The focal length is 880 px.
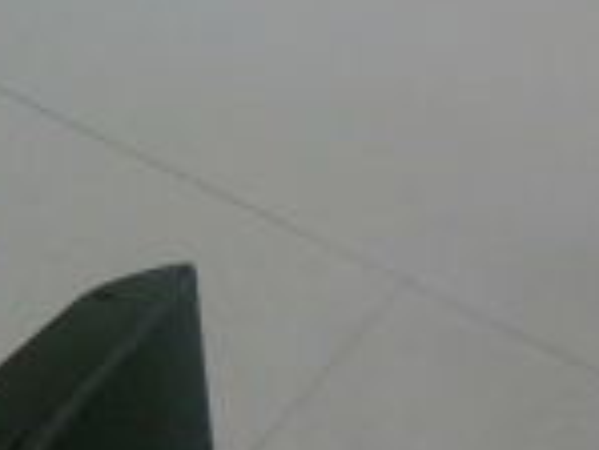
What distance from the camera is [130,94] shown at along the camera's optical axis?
0.27 meters

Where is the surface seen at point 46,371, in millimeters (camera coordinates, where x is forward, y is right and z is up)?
(79, -21, -13)

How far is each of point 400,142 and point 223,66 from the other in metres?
0.07

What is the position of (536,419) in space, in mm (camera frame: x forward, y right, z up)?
(160, 45, -37)

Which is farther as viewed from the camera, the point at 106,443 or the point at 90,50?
the point at 90,50

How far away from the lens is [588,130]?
0.21m

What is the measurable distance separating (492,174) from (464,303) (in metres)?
0.04

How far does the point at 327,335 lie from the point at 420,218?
0.124 ft

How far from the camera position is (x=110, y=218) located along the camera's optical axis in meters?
0.23

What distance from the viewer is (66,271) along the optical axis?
0.22 m

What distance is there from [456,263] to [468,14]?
99 millimetres

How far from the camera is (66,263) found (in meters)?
0.22

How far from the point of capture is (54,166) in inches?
9.86

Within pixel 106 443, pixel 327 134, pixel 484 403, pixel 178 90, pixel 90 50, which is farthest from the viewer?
pixel 90 50

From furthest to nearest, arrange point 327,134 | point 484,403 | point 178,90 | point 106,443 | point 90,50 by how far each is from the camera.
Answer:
point 90,50
point 178,90
point 327,134
point 484,403
point 106,443

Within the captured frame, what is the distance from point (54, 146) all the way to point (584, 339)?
0.512 feet

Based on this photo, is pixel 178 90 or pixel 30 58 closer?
pixel 178 90

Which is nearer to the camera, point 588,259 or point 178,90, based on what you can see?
point 588,259

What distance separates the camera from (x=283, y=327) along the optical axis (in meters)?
0.19

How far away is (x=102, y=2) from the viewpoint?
1.009ft

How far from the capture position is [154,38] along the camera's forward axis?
28.5 cm

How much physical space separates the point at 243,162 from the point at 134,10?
0.09 metres

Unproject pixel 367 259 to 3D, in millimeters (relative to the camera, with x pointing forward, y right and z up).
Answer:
(200, 16, -8)
